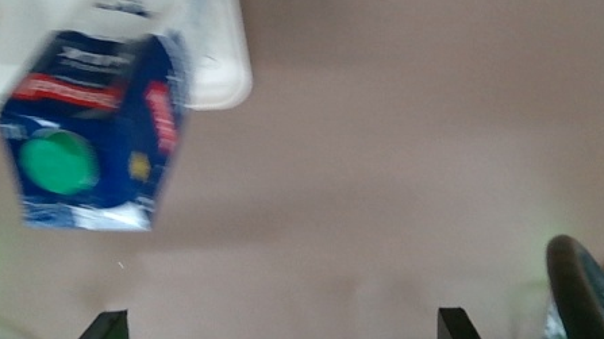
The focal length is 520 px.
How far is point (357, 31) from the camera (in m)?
0.437
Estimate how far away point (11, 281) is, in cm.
70.1
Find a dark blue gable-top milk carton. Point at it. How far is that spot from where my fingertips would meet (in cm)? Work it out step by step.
Where the fingertips would meet: pixel (283, 316), depth ≈ 16.4 cm
Dark blue gable-top milk carton: pixel (91, 120), depth ≈ 25.3 cm
Forward = object depth − fingertip depth = 25.3 − 16.4 = 8.9 cm
Right of the fingertips ≈ -9.9 cm
Down from the fingertips ≈ -6.2 cm
Total distance = √(forward² + right² + down²) = √(8.9² + (-9.9)² + (-6.2)²) = 14.7 cm
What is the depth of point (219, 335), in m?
0.770
